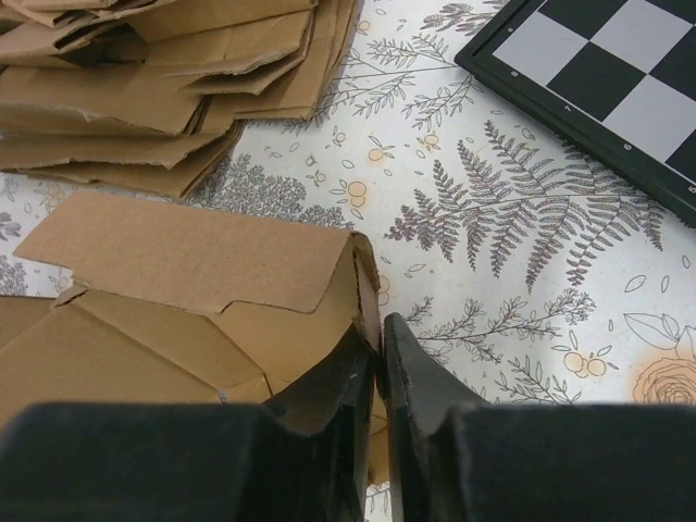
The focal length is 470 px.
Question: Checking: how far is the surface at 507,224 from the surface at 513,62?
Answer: Around 8.9 cm

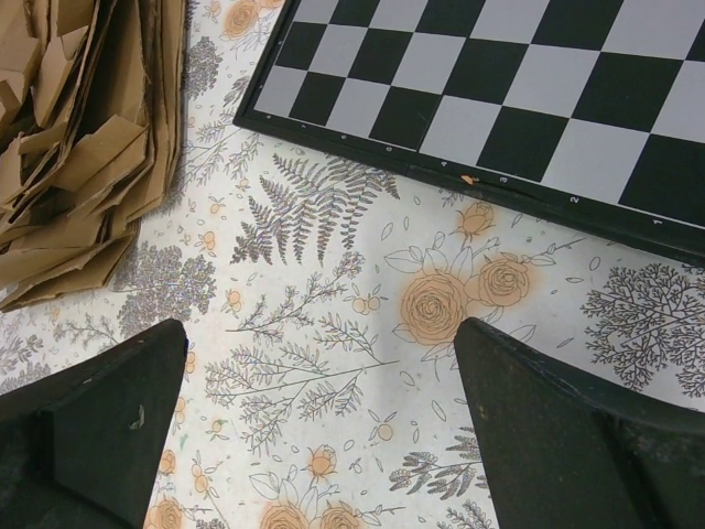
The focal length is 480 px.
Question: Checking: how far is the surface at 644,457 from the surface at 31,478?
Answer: Around 8.7 cm

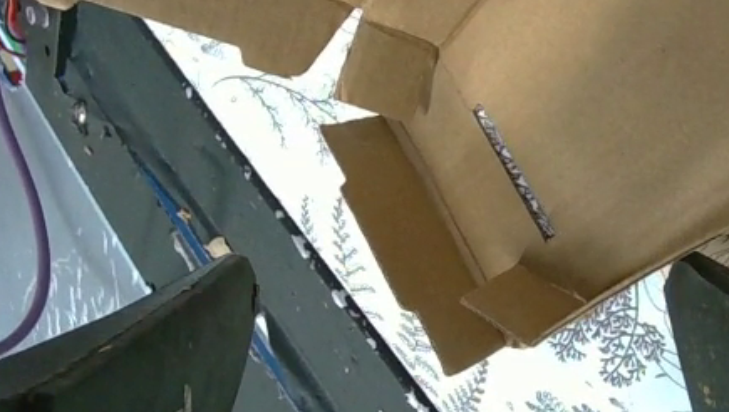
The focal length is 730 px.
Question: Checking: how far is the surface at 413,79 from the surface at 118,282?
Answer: Around 28.1 cm

